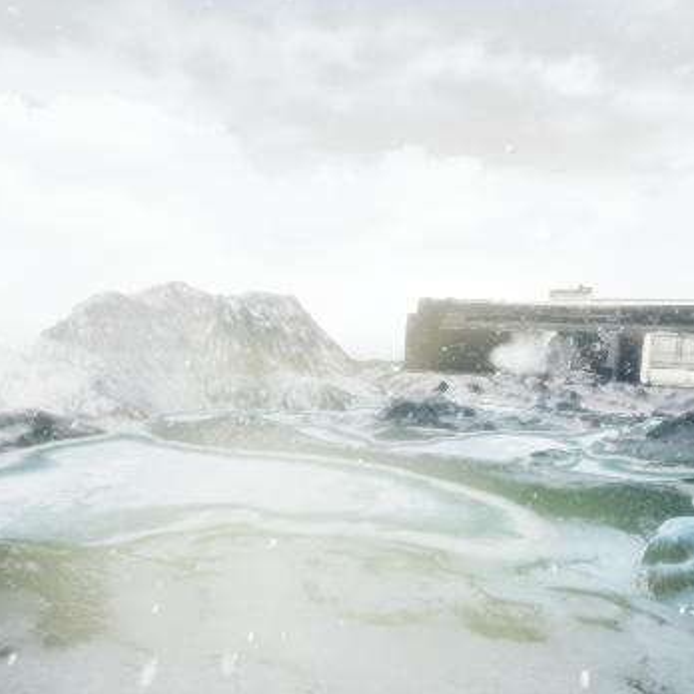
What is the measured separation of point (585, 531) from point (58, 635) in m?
9.67

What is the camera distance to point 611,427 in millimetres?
26896

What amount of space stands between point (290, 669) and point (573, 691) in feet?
9.82

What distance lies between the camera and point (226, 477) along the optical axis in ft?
55.6

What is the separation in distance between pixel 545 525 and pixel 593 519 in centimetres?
93

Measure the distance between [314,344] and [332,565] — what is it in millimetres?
29687

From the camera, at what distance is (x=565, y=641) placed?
7.41 metres

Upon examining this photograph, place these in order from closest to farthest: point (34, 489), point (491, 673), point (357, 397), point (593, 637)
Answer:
point (491, 673)
point (593, 637)
point (34, 489)
point (357, 397)

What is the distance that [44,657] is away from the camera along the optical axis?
6.43 meters

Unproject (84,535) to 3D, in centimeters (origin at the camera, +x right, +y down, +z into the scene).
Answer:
(-506, 367, 1170)

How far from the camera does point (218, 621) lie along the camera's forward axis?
7783 millimetres

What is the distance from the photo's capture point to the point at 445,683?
6613 millimetres

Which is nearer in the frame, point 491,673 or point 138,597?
point 491,673

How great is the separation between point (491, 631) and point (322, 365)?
93.7ft

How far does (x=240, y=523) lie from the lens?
12126 mm

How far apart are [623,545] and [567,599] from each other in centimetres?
386

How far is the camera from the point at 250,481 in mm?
16651

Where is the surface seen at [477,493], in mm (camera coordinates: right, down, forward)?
(3128, 3627, 15339)

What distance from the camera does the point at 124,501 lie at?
47.0 feet

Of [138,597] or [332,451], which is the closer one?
[138,597]

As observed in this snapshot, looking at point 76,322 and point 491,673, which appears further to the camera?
point 76,322

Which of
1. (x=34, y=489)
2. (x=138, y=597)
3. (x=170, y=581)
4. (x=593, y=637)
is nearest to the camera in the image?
(x=593, y=637)

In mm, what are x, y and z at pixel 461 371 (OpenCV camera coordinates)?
(7025, 1801, 40127)
